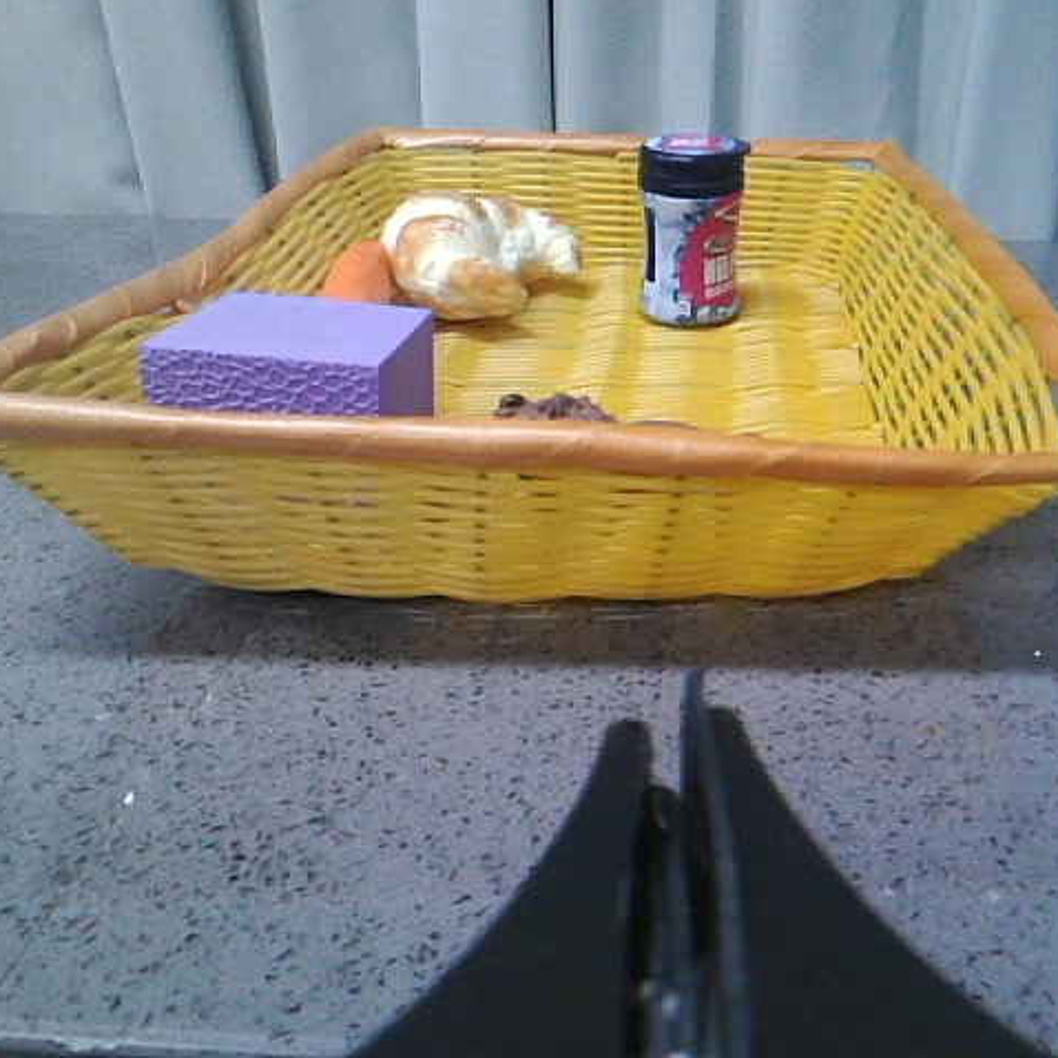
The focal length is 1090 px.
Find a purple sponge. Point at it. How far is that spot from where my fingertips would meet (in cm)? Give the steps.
Where the fingertips would meet: at (682, 800), depth ≈ 11.7 cm
Purple sponge: at (255, 350), depth ≈ 27.5 cm
Forward = object depth - fingertip depth = 27.5 - 11.7 = 15.8 cm
Right of the fingertips ≈ -10.3 cm
Down from the fingertips ≈ -7.0 cm
Total distance = √(forward² + right² + down²) = √(15.8² + (-10.3)² + (-7.0)²) = 20.1 cm
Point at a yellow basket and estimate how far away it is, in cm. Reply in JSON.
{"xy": [870, 415], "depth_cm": 42.2}
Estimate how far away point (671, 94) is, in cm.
70.8
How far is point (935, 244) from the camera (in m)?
0.437
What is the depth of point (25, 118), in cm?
72.8
